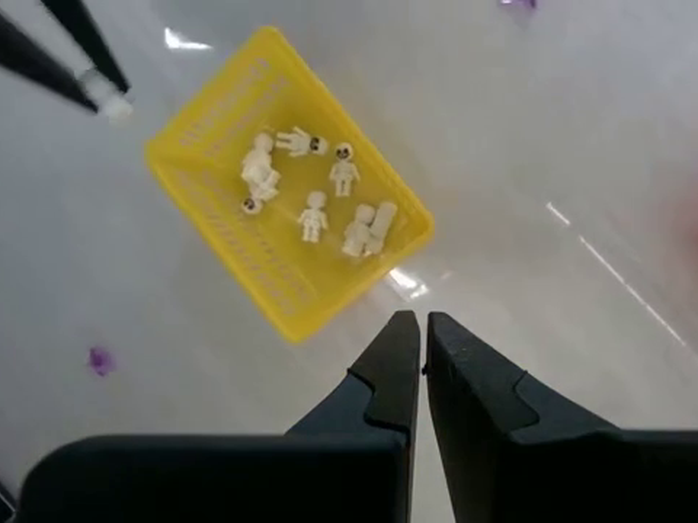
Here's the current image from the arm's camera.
[request] camera distance: the spot at pixel (617,361) less than the spot at pixel (23,169)?
[reply] Yes
[request] camera distance: the spot at pixel (671,86) less than the spot at pixel (76,249)?
[reply] Yes
[request] Depth estimate for the spot at pixel (663,233), please. [centimetres]
[reply] 27.4 cm
[request] Find the distance between the spot at pixel (512,173) and the camera. [centimetres]
[reply] 29.4 cm
[request] Give me the range from the camera to the spot at pixel (274,223). [centimetres]
[reply] 33.1 cm
